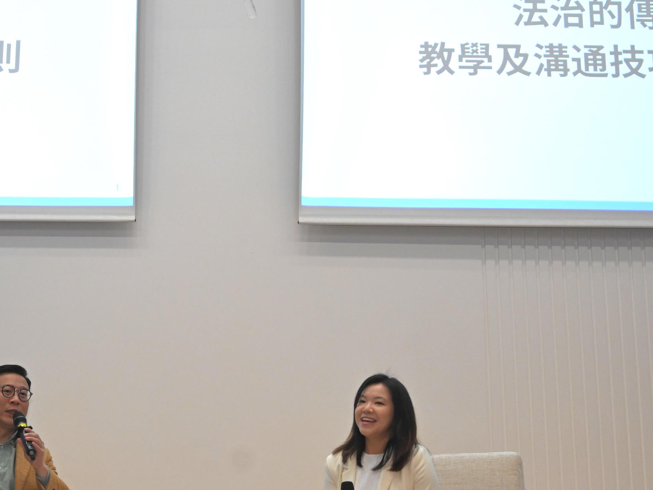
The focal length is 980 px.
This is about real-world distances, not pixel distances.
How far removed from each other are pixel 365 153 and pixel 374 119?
0.14 meters

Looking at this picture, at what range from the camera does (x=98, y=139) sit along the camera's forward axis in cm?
363

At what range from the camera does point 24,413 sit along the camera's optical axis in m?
2.85

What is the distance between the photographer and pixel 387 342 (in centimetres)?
370

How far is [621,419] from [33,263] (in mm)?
2273

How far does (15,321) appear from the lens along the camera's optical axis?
3.53m

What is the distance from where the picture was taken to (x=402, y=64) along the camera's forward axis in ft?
12.5

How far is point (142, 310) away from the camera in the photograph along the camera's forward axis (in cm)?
361

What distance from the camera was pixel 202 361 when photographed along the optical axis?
360cm

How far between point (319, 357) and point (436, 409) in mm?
477

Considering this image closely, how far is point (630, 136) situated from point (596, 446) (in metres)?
1.17

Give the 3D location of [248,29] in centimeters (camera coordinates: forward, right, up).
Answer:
(388, -31, 84)

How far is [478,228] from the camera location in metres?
3.83

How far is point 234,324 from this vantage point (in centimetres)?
365

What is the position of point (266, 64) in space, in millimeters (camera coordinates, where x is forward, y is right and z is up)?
(3865, -242, 700)

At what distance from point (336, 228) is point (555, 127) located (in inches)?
35.5

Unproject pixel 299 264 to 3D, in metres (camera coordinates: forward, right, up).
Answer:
(3.72, -0.11, -0.08)

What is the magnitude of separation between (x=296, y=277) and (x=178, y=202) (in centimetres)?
53
